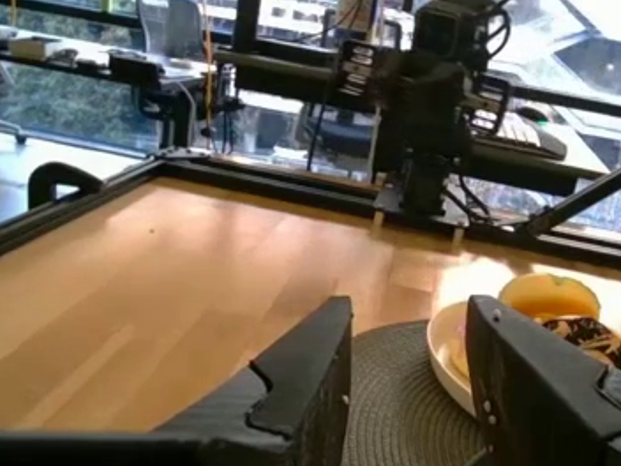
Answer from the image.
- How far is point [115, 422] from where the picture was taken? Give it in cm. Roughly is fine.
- 35 cm
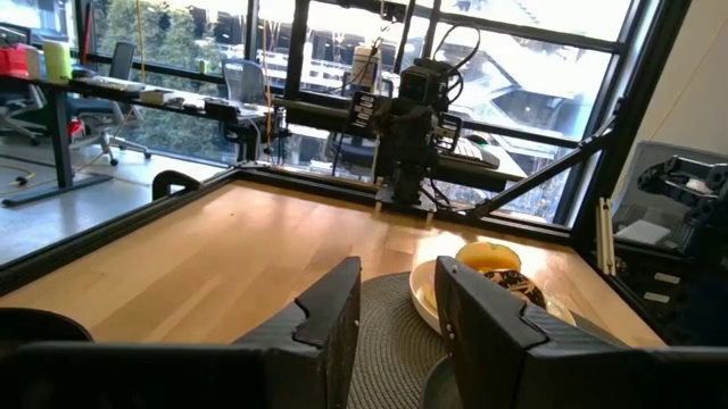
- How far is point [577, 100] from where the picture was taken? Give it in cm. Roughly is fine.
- 333 cm
